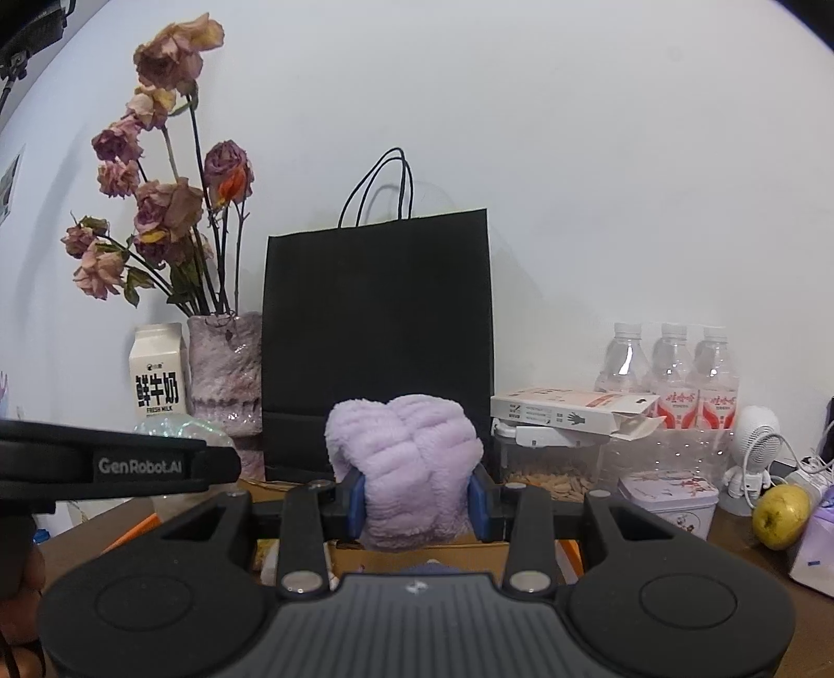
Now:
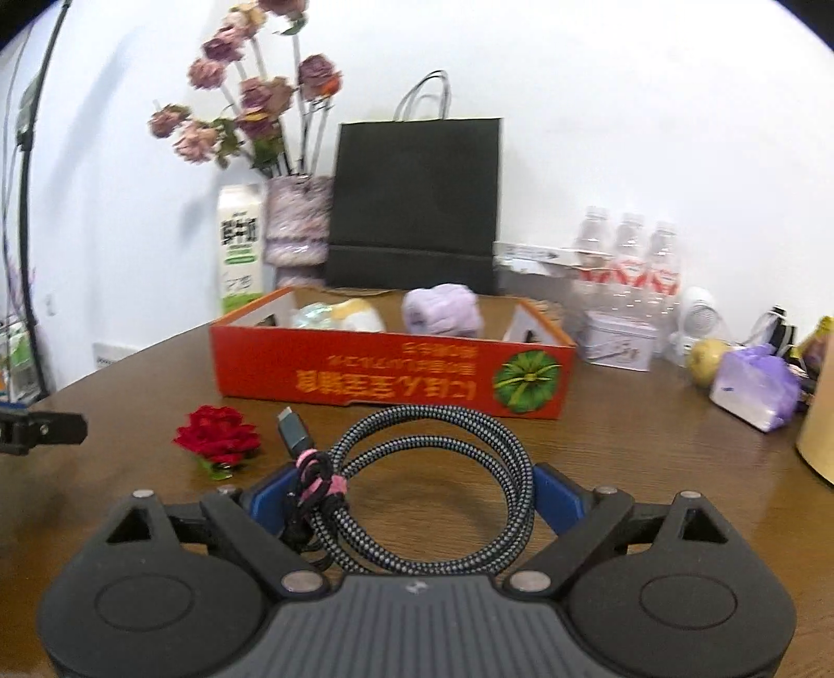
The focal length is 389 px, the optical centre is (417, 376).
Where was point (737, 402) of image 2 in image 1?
[824, 577]
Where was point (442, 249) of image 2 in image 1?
hidden
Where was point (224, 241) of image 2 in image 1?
[141, 402]
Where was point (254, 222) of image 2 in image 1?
[173, 377]
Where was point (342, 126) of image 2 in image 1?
[270, 241]
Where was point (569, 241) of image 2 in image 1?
[593, 378]
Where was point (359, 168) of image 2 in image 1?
[293, 301]
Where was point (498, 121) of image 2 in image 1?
[480, 214]
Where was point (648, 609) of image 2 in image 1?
on the gripper
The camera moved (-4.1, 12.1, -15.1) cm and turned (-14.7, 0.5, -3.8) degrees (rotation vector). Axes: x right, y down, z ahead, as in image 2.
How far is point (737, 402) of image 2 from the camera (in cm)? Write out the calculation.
Match in image 1: (824, 577)
Lens distortion: too large to triangulate
Estimated depth: about 34.6 cm
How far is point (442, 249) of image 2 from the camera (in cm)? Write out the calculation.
Match in image 1: hidden, so can't triangulate
Estimated depth: about 51.7 cm
